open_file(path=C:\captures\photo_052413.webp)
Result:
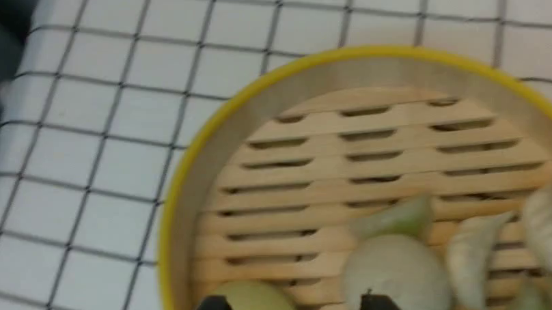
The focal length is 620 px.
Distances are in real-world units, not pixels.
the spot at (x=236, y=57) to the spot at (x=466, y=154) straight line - 15.7 centimetres.
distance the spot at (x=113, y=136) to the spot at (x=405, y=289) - 21.1 centimetres.
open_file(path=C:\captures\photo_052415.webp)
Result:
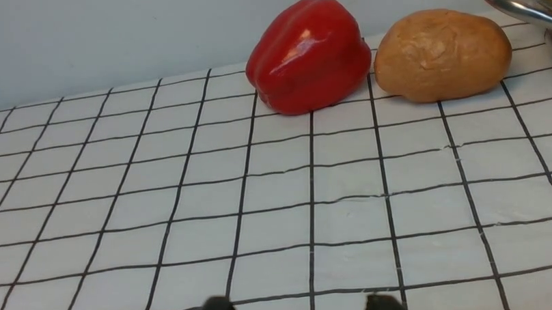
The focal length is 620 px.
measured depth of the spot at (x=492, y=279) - 31.0 centimetres.
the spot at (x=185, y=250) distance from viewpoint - 37.5 centimetres.
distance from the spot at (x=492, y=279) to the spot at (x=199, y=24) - 35.0 centimetres.
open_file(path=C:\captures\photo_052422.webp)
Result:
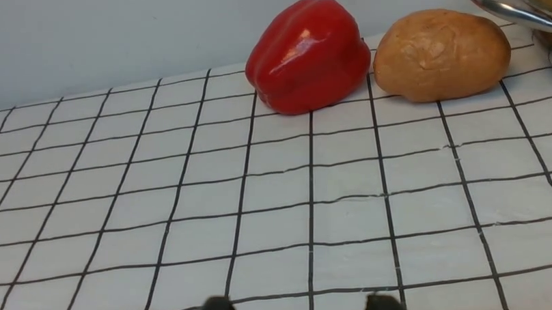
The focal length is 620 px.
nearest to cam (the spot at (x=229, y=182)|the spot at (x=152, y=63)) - The spot at (x=229, y=182).
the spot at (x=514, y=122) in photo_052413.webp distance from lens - 33.9 centimetres.
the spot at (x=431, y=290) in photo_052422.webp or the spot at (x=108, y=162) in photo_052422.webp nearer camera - The spot at (x=431, y=290) in photo_052422.webp.
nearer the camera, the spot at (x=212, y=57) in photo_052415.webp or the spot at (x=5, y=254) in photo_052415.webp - The spot at (x=5, y=254) in photo_052415.webp.
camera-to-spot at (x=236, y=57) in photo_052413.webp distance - 40.1 centimetres.
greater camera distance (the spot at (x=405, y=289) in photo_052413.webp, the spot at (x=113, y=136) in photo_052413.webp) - The spot at (x=113, y=136) in photo_052413.webp.
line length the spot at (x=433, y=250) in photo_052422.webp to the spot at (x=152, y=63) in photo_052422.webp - 34.1 centimetres.
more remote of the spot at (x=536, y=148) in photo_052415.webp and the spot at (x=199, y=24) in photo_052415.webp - The spot at (x=199, y=24) in photo_052415.webp.
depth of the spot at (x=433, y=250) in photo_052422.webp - 33.4 centimetres.
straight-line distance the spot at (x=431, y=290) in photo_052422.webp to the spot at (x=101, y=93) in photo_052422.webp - 37.8 centimetres.
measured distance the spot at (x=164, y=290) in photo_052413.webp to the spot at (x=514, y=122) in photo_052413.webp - 20.8 centimetres.
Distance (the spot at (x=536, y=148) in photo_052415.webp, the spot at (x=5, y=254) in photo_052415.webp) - 34.9 centimetres.
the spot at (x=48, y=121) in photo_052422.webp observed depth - 55.2 centimetres.
